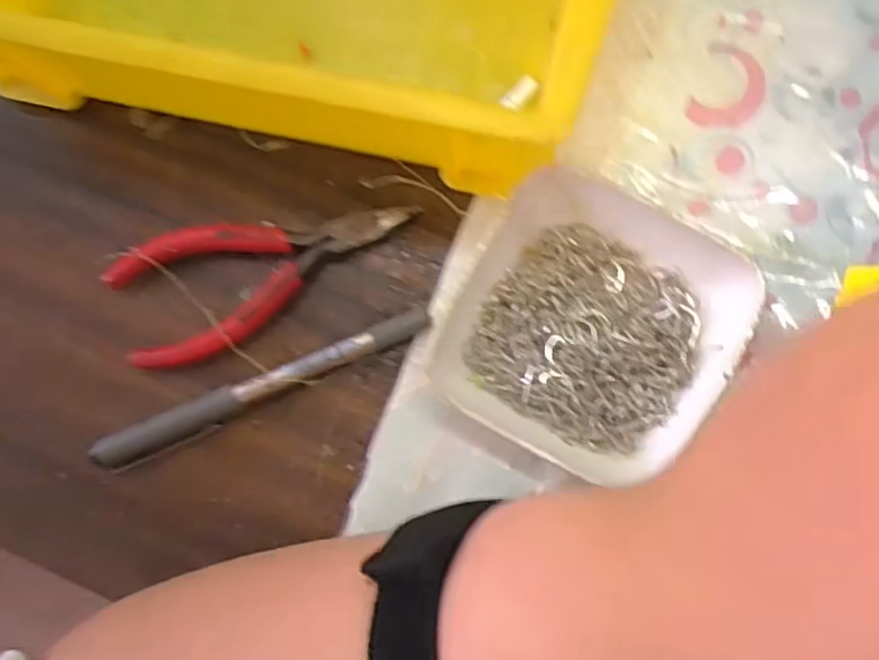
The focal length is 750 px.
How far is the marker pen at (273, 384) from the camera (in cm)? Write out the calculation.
Opposite edges: (93, 460), (428, 316)
Physical size across the view ≈ 14.0 cm
Size in the image = √((428 − 93)² + (460 − 316)²) = 365 px
Distance = focal length × physical size ÷ size in the image = 750 × 14.0 ÷ 365 = 28.8 cm
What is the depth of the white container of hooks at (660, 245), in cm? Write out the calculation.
Opposite edges: (474, 266), (718, 400)
Physical size across the view ≈ 10.2 cm
Size in the image = √((718 − 474)² + (400 − 266)²) = 278 px
Distance = focal length × physical size ÷ size in the image = 750 × 10.2 ÷ 278 = 27.5 cm
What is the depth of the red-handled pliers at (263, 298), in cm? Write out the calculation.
Opposite edges: (128, 360), (419, 209)
Physical size across the view ≈ 12.7 cm
Size in the image = √((419 − 128)² + (360 − 209)²) = 328 px
Distance = focal length × physical size ÷ size in the image = 750 × 12.7 ÷ 328 = 29.0 cm
